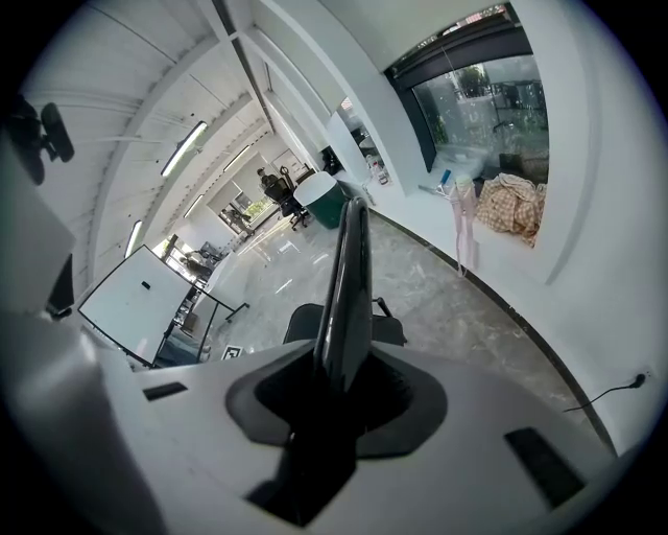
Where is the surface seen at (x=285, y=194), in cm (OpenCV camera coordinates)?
(-107.4, -151.0, 320.8)

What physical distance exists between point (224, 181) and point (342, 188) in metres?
4.032

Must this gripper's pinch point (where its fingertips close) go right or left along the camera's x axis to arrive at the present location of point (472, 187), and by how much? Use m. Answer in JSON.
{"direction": "right", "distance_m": 0.569}

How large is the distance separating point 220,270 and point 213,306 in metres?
0.808

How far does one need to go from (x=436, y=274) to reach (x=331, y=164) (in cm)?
281.8

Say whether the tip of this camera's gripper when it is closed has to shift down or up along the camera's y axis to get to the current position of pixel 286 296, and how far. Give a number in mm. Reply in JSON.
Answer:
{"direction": "down", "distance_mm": 344}

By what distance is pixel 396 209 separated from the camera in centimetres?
125.7

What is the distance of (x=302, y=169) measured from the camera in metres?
3.864

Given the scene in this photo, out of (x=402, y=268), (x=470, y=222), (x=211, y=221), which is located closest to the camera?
(x=470, y=222)

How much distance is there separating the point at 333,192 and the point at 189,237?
5.460 m

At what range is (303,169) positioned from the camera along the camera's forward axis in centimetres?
379.9

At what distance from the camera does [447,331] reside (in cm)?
72.0

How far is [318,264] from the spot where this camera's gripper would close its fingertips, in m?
1.804

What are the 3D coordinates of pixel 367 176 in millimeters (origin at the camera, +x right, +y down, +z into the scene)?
(391, -1025, 1681)

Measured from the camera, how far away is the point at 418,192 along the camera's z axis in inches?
36.48

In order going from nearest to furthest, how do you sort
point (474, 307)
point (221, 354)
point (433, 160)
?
point (474, 307)
point (433, 160)
point (221, 354)

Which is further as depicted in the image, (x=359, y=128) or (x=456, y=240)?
(x=359, y=128)

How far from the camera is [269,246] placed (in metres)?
3.719

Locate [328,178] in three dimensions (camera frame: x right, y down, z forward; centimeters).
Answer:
(-9.8, -135.2, 230.5)

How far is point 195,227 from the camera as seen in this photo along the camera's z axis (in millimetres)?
4177

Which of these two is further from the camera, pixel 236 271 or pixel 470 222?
pixel 236 271

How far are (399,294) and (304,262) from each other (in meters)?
1.417

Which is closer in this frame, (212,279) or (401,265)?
(401,265)

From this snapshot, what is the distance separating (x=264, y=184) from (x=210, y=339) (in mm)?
3379

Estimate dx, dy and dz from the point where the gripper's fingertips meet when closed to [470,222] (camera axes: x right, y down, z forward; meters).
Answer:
(0.616, -0.240, 0.459)

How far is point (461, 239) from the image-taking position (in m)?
0.680

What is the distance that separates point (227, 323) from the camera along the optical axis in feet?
7.824
